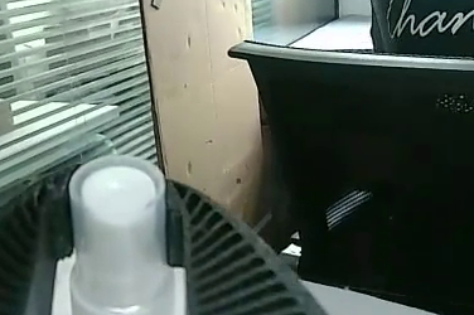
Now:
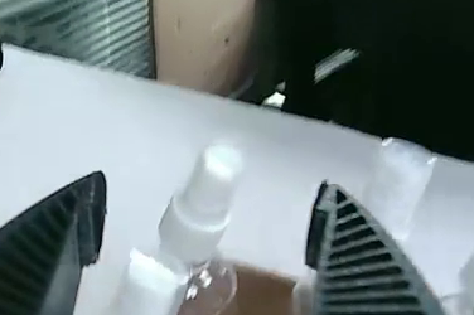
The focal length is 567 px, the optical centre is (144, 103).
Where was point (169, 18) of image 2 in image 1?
[181, 166]
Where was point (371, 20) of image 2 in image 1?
[374, 177]
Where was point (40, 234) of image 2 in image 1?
on the gripper
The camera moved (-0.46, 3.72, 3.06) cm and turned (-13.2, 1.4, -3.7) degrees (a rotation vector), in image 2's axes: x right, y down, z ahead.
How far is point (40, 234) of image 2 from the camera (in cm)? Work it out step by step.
Same point in image 1: it moves with the camera, so can't triangulate
Depth ≈ 10.8 cm
